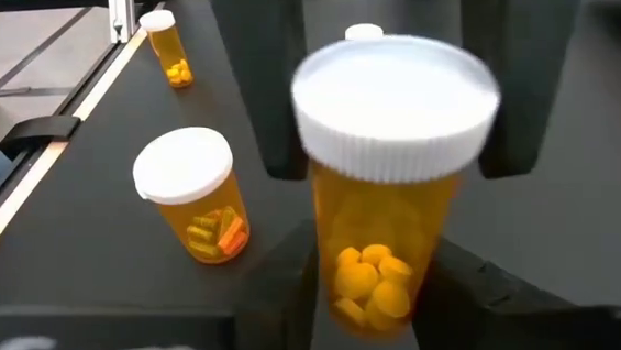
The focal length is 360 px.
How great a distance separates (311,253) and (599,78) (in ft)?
1.101

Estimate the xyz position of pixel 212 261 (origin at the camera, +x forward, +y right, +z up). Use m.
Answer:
(0.201, -0.054, -0.048)

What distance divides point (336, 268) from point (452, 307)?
23 millimetres

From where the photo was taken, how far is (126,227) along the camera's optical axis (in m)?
0.226

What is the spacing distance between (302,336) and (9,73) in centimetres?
272.3

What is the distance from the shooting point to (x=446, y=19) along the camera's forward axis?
37.5 cm

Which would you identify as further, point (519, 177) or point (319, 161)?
point (519, 177)

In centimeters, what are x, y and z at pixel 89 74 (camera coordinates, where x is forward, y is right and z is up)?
(35.8, -22.1, 10.1)

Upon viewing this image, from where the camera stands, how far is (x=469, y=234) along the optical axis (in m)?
0.203

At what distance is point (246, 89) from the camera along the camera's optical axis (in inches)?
2.05

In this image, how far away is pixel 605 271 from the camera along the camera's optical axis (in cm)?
18.2

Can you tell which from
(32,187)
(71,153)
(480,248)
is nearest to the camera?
(480,248)

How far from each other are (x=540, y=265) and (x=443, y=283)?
15.3 centimetres

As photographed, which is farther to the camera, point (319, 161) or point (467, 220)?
point (467, 220)

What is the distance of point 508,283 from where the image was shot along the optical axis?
0.207 ft

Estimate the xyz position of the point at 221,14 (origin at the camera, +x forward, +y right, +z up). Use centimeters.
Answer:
(5.1, -1.3, 2.3)

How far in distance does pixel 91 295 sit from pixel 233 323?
20.5 cm

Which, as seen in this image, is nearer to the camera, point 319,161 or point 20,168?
point 319,161

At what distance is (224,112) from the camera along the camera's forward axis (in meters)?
0.297

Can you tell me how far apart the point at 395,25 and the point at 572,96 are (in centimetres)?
18.2

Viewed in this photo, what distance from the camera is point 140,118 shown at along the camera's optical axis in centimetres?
30.1

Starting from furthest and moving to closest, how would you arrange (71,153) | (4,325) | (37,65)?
(37,65)
(71,153)
(4,325)

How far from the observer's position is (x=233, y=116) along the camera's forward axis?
11.51 inches
